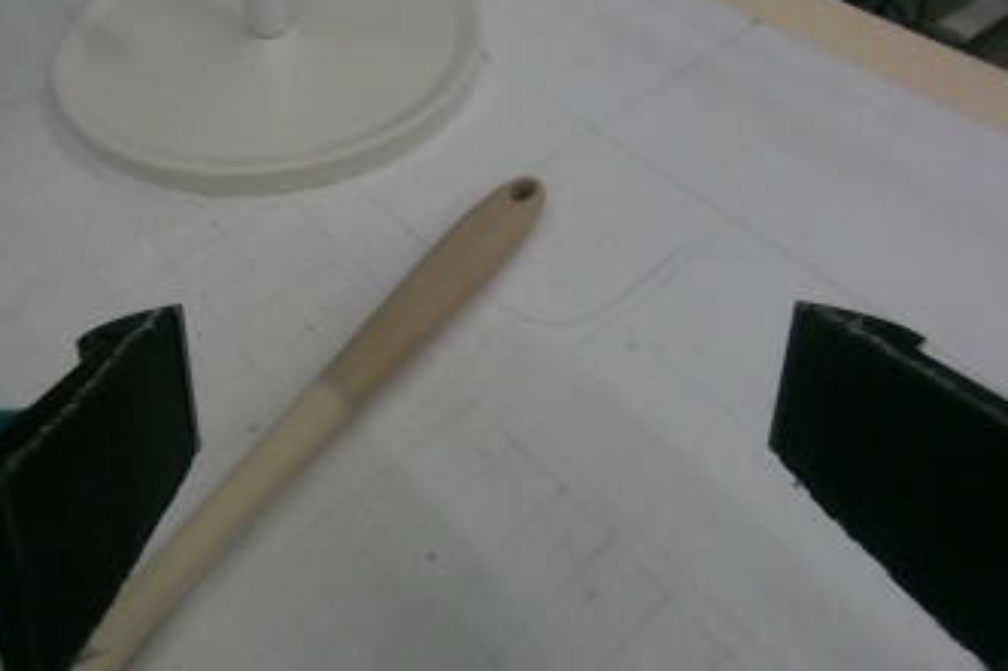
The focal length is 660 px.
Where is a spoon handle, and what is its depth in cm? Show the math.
Location: (378, 353)
Opposite edges: (288, 406), (328, 444)
Size in pixels = √((328 - 288)² + (444 - 406)²) = 55 px
Physical size ≈ 1.7 cm
Distance = focal length · physical size / size in pixels = 660 · 1.7 / 55 = 20.4 cm
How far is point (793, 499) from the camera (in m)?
0.19
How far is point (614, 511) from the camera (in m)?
0.19
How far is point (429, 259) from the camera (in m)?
0.23
